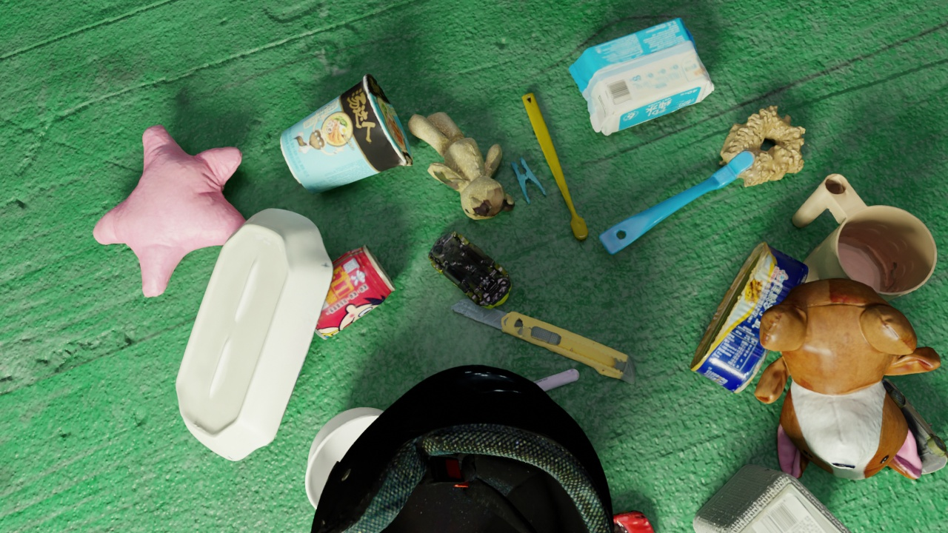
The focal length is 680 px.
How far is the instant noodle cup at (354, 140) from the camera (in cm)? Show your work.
Edge pixels: (294, 178), (396, 113)
Real size across the line of sight ≈ 13.6 cm
Size in pixels = √((396 - 294)² + (178 - 113)²) = 121 px
Distance from the camera = focal length · real size / size in pixels = 680 · 13.6 / 121 = 76.4 cm
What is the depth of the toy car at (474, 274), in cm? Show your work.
Edge pixels: (436, 240), (505, 301)
Real size across the line of sight ≈ 10.0 cm
Size in pixels = √((505 - 436)² + (301 - 240)²) = 92 px
Distance from the camera = focal length · real size / size in pixels = 680 · 10.0 / 92 = 73.9 cm
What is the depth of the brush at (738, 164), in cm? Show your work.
Edge pixels: (599, 236), (803, 143)
Real size across the line of sight ≈ 23.7 cm
Size in pixels = √((803 - 599)² + (236 - 143)²) = 224 px
Distance from the camera = focal length · real size / size in pixels = 680 · 23.7 / 224 = 71.9 cm
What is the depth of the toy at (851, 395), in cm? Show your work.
Edge pixels: (849, 279), (849, 479)
Real size across the line of sight ≈ 17.4 cm
Size in pixels = 479 - 279 = 200 px
Distance from the camera = focal length · real size / size in pixels = 680 · 17.4 / 200 = 59.2 cm
